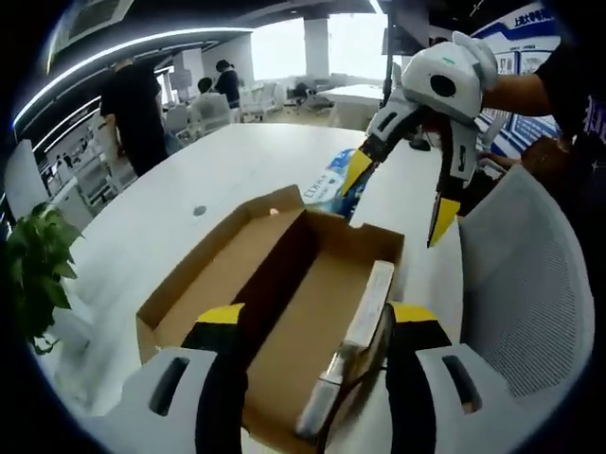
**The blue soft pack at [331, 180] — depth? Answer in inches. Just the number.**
15.5

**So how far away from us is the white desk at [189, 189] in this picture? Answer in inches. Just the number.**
21.0

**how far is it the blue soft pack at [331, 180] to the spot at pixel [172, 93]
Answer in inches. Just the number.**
147.7

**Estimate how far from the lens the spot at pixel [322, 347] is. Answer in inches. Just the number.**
8.9

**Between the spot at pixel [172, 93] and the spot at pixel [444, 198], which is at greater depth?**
spot at pixel [172, 93]

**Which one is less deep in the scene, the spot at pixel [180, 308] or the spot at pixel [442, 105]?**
spot at pixel [442, 105]

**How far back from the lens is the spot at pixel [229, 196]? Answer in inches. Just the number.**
19.3

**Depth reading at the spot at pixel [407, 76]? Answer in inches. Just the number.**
4.9

